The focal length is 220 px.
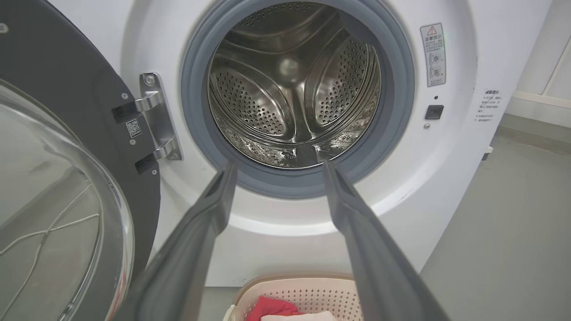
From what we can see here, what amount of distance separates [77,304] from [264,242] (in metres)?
0.29

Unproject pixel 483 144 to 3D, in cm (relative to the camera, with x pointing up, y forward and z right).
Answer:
(1.6, 33.5, 31.0)

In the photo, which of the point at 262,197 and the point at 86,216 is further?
the point at 262,197

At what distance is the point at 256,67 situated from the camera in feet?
2.15

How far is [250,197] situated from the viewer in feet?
1.38

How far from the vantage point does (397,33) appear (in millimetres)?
271

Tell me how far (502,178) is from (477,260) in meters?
0.53

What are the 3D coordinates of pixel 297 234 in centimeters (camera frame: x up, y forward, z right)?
(-16.2, 44.3, 2.7)

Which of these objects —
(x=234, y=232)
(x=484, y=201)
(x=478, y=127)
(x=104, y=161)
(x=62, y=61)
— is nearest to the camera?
(x=62, y=61)

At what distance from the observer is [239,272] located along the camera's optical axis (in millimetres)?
514

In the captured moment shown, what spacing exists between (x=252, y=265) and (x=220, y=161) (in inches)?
10.68

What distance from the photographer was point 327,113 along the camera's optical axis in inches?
29.22

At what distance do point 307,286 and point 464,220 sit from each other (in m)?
0.64

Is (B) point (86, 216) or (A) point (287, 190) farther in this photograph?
(A) point (287, 190)

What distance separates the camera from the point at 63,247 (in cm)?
22.1

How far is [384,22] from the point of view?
0.871 feet

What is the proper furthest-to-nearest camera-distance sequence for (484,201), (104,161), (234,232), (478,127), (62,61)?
1. (484,201)
2. (234,232)
3. (478,127)
4. (104,161)
5. (62,61)

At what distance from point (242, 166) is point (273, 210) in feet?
0.36

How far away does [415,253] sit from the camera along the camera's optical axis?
47.7 centimetres

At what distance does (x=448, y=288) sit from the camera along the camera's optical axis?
55.7 centimetres

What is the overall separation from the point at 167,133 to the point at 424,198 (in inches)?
17.73

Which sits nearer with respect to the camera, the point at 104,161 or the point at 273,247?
the point at 104,161

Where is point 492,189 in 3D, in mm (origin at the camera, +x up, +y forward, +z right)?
(-142, 863, 841)
